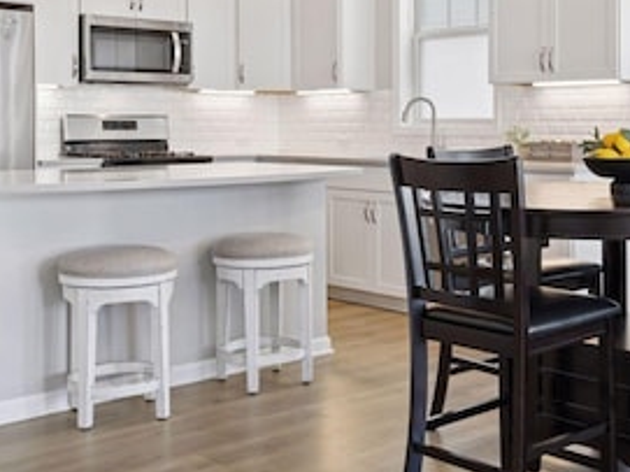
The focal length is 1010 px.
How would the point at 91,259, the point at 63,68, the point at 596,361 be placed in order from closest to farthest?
1. the point at 596,361
2. the point at 91,259
3. the point at 63,68

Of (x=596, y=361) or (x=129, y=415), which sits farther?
(x=129, y=415)

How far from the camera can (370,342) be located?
209 inches

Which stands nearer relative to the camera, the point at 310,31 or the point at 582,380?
the point at 582,380

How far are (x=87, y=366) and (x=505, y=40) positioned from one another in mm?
2989

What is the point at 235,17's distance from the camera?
7.12m

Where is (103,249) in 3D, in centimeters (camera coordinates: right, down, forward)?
(-82, 5, 412)

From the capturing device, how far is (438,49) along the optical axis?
6.56 metres

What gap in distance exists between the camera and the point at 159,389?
403 cm

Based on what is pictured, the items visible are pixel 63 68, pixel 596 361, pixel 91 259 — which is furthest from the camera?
pixel 63 68

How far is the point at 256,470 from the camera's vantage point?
3.40 meters

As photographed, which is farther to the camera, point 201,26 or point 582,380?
point 201,26

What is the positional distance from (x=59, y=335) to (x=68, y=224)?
441mm

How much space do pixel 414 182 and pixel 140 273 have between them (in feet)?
5.01

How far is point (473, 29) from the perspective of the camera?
6.21 meters

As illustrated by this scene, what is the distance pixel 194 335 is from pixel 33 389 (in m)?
0.73

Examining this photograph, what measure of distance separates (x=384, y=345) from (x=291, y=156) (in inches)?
95.5

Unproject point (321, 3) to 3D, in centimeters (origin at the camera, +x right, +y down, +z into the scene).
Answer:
(5, -159, 682)

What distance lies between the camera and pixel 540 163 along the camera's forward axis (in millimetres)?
5303

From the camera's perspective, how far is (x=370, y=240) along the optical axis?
631 cm

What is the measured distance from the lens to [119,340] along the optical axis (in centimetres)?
440

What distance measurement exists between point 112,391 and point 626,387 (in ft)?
6.49

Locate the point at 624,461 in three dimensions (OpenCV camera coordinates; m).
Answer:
(0.93, 0.68, 3.03)
